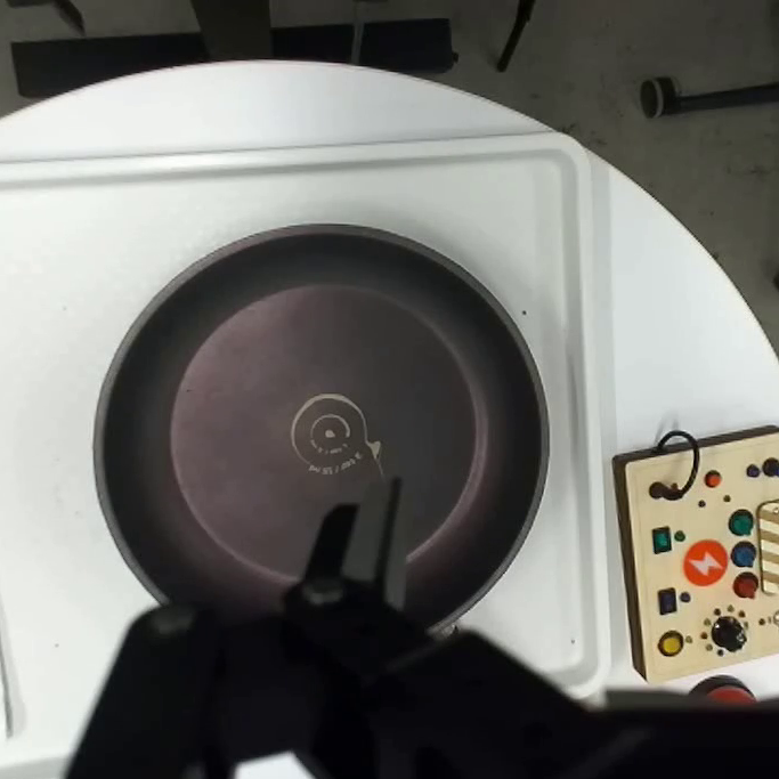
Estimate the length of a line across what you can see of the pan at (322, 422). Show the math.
Actual size ≈ 30.4 cm
Edges: (97, 420), (546, 429)
Size in pixels = sqrt((546 - 97)^2 + (429 - 420)^2) = 449 px
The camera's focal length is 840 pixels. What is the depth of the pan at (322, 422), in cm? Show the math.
Distance = focal length * actual size / size in pixels = 840 * 30.4 / 449 = 56.9 cm
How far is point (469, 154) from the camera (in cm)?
60.2
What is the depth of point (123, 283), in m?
0.582
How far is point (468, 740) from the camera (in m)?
0.085
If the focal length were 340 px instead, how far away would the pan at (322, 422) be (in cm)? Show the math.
Distance = focal length * actual size / size in pixels = 340 * 30.4 / 449 = 23.0 cm
